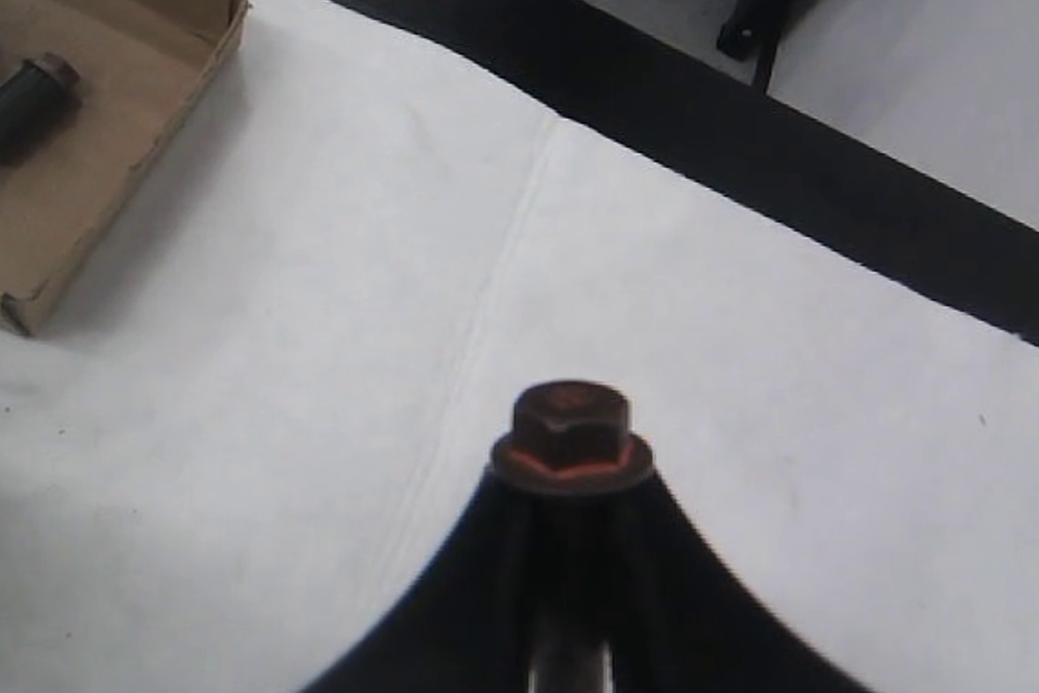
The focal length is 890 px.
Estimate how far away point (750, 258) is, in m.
0.435
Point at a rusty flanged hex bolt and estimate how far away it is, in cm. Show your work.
Pixel: (571, 424)
Edge pixels: (513, 425), (627, 425)
Apparent size = 627 - 513 = 114 px
Real size ≈ 1.5 cm
Distance = focal length * real size / apparent size = 890 * 1.5 / 114 = 11.7 cm
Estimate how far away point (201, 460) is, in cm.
32.0
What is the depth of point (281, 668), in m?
0.305
